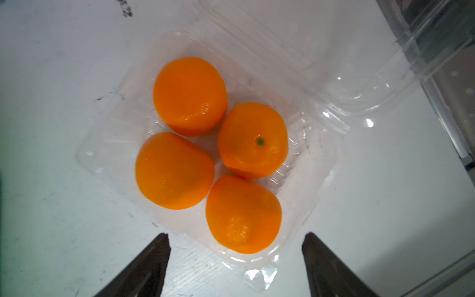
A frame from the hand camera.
Tell me the distance between the camera and the container at <282, 36>. The range from the camera to the container at <282, 36> is 8.4 in.
The orange at <190, 95> less wide than 1 in? Nope.
